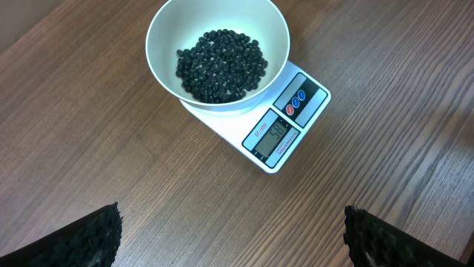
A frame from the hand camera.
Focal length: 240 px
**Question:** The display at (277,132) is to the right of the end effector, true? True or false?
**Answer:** true

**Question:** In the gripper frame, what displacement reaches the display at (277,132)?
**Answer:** right by 55 millimetres / down by 73 millimetres / forward by 232 millimetres

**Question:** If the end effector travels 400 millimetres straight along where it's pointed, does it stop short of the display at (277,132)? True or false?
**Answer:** false

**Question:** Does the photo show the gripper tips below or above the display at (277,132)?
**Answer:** below

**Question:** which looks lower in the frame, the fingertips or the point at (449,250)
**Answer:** the point at (449,250)

